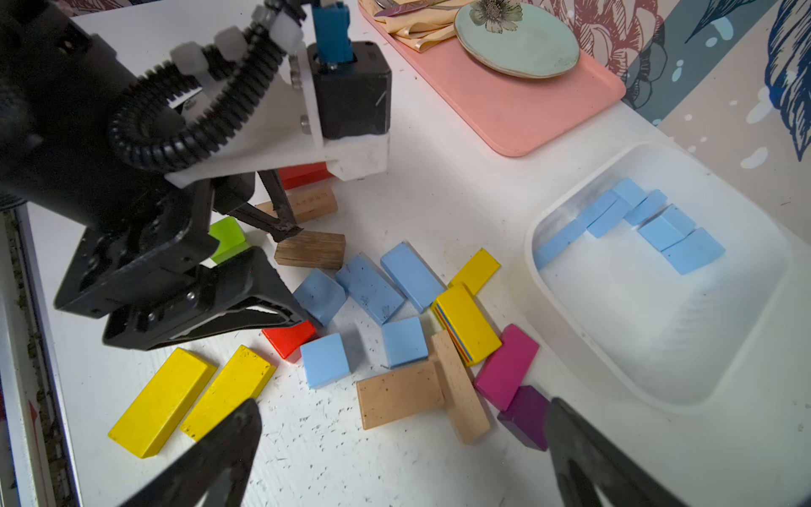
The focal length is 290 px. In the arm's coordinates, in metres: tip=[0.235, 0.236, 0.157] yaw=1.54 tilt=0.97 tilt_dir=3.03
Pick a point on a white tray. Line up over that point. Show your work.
White tray: at (657, 334)
Where the gripper would land: (382, 416)
Gap right in the image ≈ 0.262 m
Gap up in the image ≈ 0.067 m
Image right, in the arm's axes = (cos(yaw), sin(yaw)) = (cos(1.54), sin(1.54)) = (0.031, 1.000)
Image up, in the arm's axes = (-sin(yaw), cos(yaw)) = (-1.000, 0.031)
Move = gap right * image right + gap up * image up = 0.262 * (0.031, 1.000) + 0.067 * (-1.000, 0.031) = (-0.059, 0.264) m
Target = tip + move = (0.235, 0.236) + (-0.059, 0.264) = (0.176, 0.500) m
Distance to move = sqrt((-0.059)^2 + 0.264^2) = 0.271 m
Lined up already (within 0.02 m)? 0.271 >= 0.02, so no
